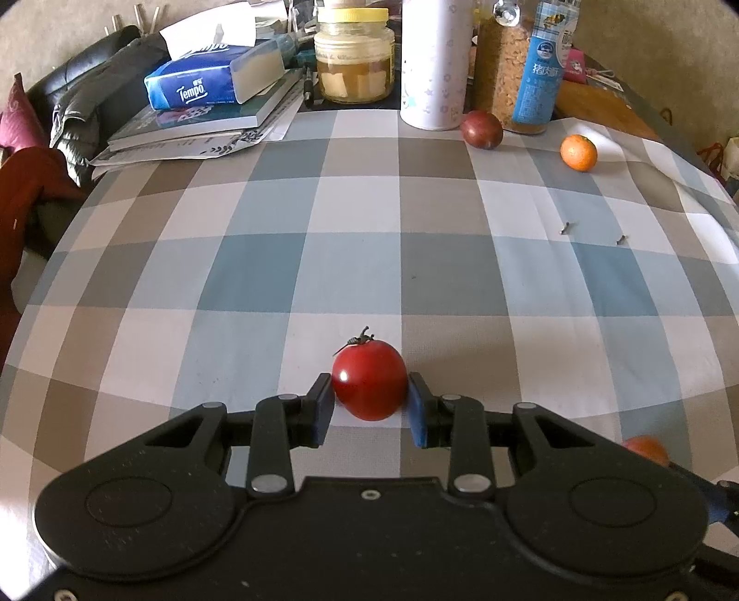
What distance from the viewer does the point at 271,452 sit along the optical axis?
70mm

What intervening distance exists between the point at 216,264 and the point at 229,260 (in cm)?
1.0

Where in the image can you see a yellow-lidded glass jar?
(354, 56)

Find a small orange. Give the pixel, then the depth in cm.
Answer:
(578, 151), 26.3 cm

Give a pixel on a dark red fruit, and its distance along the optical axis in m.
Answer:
[481, 130], 0.271 m

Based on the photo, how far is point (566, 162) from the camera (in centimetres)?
28.0

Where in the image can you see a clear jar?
(501,70)

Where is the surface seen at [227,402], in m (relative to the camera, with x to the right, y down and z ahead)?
(-0.078, 0.055, 0.170)

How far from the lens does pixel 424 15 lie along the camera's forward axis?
0.705ft

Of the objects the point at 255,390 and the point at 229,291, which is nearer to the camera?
the point at 255,390

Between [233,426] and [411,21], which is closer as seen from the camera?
[233,426]

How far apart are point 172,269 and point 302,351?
0.410 ft

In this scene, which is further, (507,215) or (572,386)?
(507,215)

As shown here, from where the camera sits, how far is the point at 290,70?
0.390 m

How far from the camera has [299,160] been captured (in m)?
0.286

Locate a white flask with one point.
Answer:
(432,65)

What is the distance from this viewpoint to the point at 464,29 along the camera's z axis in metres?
0.226

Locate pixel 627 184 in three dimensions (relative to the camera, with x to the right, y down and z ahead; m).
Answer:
(0.269, -0.123, 0.274)

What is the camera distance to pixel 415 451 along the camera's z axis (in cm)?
15.5

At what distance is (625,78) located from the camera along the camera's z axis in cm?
102.2

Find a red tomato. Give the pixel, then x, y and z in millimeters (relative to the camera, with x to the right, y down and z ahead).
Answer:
(368, 379), at (-2, 32, 139)

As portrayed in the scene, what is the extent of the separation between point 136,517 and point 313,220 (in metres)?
0.222

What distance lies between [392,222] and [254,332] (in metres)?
0.120
